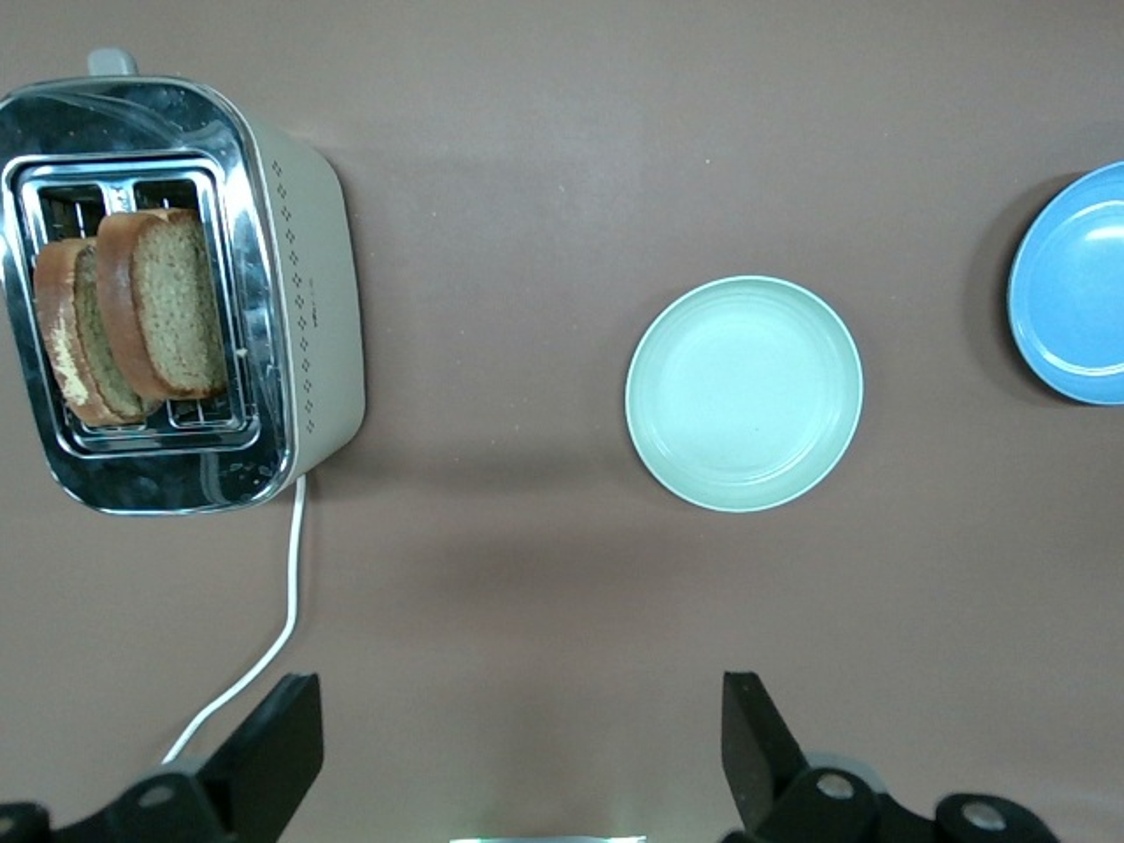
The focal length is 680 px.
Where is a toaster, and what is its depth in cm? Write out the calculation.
Location: (108, 141)
Edges: (149, 77), (211, 510)
Span in pixels = sqrt((211 - 149)^2 + (510 - 77)^2) = 437 px
Physical span: about 24.5 cm
Depth = focal length * physical span / span in pixels = 680 * 24.5 / 437 = 38.1 cm
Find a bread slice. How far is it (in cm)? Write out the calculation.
Location: (158, 299)
Edges: (145, 212), (172, 398)
Span in pixels = sqrt((172 - 145)^2 + (398 - 212)^2) = 188 px
Physical span: about 9.9 cm
Depth = focal length * physical span / span in pixels = 680 * 9.9 / 188 = 35.8 cm
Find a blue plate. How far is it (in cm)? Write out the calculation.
Location: (1066, 273)
Edges: (1066, 190), (1066, 394)
Span in pixels = 394 - 190 = 204 px
Physical span: about 16.6 cm
Depth = focal length * physical span / span in pixels = 680 * 16.6 / 204 = 55.3 cm
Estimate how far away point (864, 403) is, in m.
0.591
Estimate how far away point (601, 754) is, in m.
0.652
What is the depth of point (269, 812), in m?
0.125
